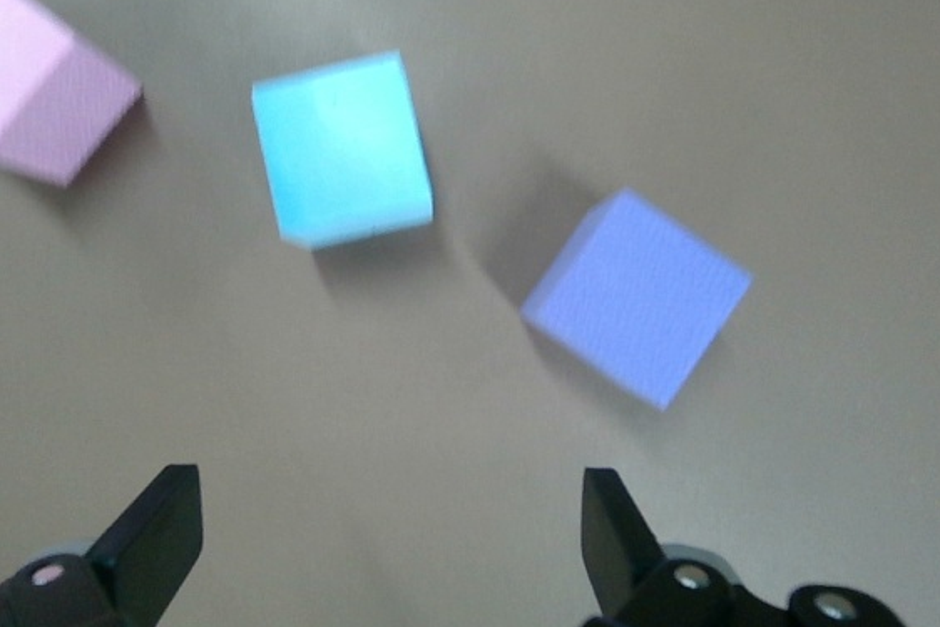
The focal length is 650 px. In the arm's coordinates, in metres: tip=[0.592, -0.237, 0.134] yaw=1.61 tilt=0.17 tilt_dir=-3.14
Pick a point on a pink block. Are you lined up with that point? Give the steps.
Pink block: at (10, 62)
Spot straight below the gripper: (409, 415)
Offset right in the picture ≈ -0.154 m
Offset up in the picture ≈ 0.150 m
Picture right, in the arm's axes = (cos(yaw), sin(yaw)) = (cos(1.61), sin(1.61)) = (-0.039, 0.999)
Picture up, in the arm's axes = (-sin(yaw), cos(yaw)) = (-0.999, -0.039)
Move = offset right × picture right + offset up × picture up = -0.154 × (-0.039, 0.999) + 0.150 × (-0.999, -0.039) = (-0.144, -0.160) m
New position = tip + move = (0.592, -0.237) + (-0.144, -0.160) = (0.448, -0.397) m
Length of the move = √((-0.144)² + (-0.160)²) = 0.215 m
Lined up (within 0.02 m)? 0.215 ≥ 0.02, so no
